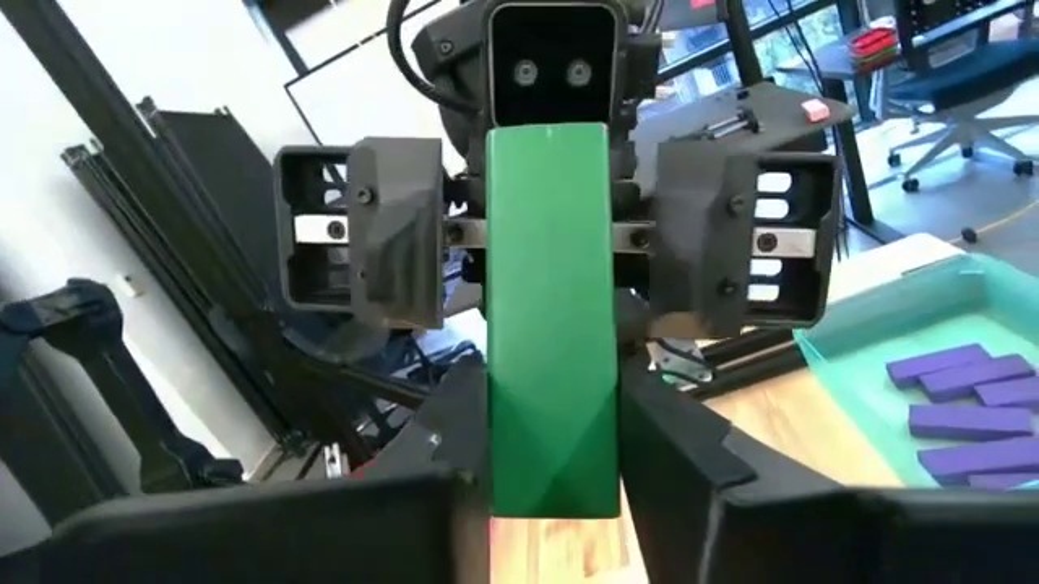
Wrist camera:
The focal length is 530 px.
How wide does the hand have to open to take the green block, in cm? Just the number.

2.2

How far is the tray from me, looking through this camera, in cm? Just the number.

52.0

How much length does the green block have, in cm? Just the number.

7.1

